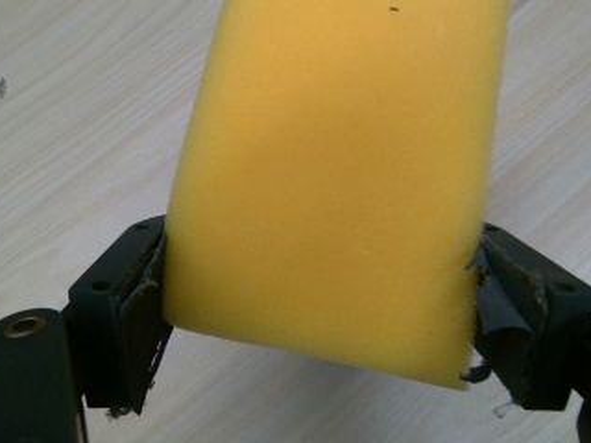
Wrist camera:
Question: please estimate depth for the sponge seen at [338, 183]
Answer: 8 cm

Question: Not the pixel distance, the real one: how far is the spot at pixel [298, 231] from the spot at pixel [311, 122]?
Answer: 2 cm

Question: From where this photo was taken, how far away is the spot at pixel [244, 52]?
Answer: 9 cm

